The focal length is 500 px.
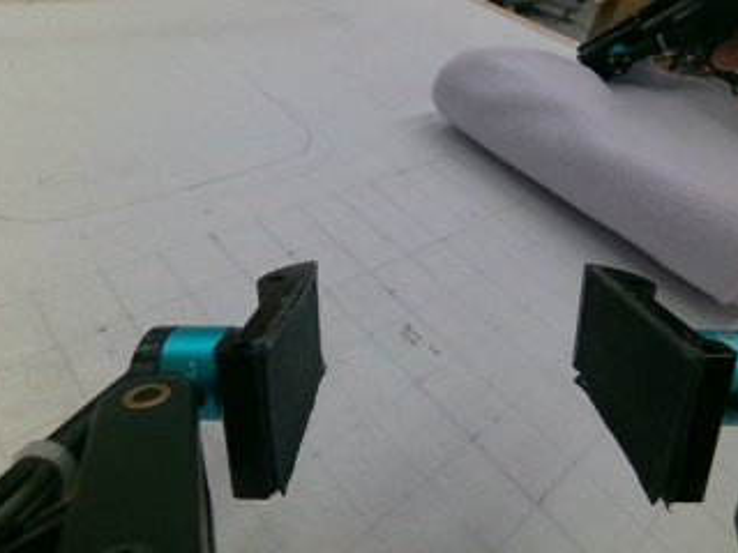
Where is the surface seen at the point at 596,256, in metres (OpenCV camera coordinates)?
(0.103, -0.009, 0.221)

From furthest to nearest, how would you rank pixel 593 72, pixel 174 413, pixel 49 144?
pixel 593 72 → pixel 49 144 → pixel 174 413

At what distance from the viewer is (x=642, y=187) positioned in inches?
8.10

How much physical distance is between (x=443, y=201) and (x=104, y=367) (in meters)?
0.15

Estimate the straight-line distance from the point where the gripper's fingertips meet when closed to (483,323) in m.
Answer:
0.07

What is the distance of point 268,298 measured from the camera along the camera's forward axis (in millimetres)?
88

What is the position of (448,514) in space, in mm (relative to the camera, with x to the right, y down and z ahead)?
(21, 62, 128)

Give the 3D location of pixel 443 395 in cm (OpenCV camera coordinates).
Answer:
(2.4, 3.7, 15.5)

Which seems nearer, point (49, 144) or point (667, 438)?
point (667, 438)

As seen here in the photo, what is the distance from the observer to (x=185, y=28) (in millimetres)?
340

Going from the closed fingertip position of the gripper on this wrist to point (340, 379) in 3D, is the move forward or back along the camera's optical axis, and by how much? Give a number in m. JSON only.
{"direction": "forward", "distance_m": 0.042}

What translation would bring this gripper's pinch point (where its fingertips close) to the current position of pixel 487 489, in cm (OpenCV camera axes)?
(1.5, 5.1, 2.2)

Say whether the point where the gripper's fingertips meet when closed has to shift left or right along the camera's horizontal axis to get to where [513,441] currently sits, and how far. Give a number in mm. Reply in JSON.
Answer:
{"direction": "right", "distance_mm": 26}

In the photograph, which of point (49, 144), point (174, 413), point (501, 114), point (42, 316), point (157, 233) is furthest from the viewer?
point (501, 114)

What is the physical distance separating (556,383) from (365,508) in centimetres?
7.8

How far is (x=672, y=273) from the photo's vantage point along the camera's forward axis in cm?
22.0

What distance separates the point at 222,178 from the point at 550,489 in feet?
0.57

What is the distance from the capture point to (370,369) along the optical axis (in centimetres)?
15.8

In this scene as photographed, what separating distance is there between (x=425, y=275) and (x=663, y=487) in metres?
0.13

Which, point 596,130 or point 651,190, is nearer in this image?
point 651,190

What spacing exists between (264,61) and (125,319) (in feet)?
0.72

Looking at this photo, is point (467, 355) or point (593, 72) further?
point (593, 72)

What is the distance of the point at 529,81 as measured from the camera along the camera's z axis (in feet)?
0.80

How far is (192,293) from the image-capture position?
0.17 m

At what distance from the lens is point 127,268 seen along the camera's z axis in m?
0.17

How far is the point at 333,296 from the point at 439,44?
0.996ft

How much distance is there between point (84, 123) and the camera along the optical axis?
238mm
